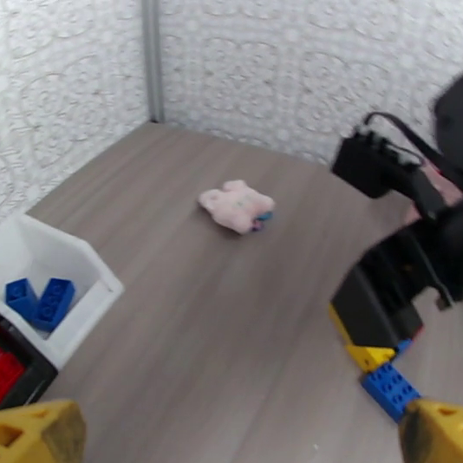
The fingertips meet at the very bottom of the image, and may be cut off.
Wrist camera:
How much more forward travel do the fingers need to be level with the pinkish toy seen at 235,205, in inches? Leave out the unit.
15.3

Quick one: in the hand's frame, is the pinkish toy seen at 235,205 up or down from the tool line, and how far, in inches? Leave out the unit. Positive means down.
3.1

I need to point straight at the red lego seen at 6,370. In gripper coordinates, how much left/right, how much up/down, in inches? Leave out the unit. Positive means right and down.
(-9.5, 6.5)

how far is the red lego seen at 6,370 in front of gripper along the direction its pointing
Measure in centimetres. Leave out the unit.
15.6

